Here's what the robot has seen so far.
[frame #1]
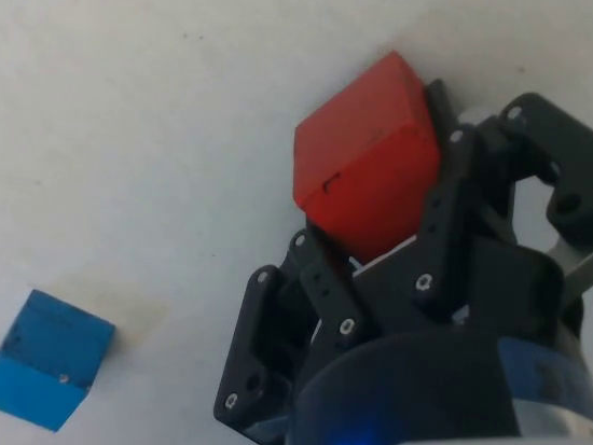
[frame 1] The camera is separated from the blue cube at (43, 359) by 348 millimetres.
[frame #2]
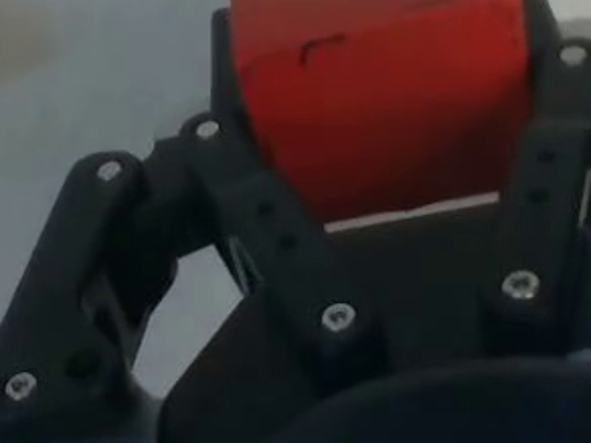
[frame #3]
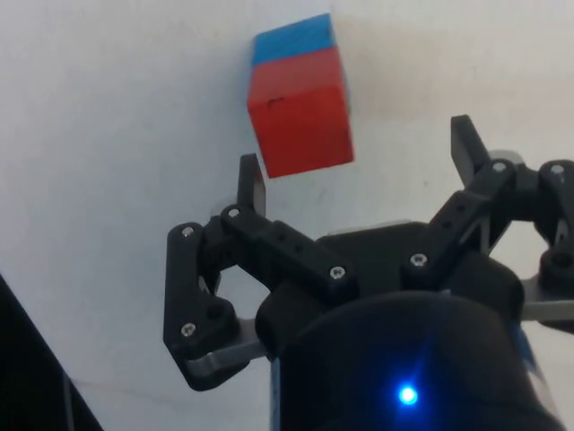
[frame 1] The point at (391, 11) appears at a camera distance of 261 millimetres.
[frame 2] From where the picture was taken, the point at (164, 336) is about 468 millimetres away.
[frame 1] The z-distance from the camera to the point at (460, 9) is 259 millimetres.
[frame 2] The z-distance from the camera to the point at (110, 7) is 384 millimetres.
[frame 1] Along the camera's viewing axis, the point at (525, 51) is 267 millimetres out.
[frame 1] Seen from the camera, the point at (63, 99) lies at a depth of 297 millimetres.
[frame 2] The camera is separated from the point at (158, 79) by 402 millimetres.
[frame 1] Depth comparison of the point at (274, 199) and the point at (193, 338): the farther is the point at (193, 338).
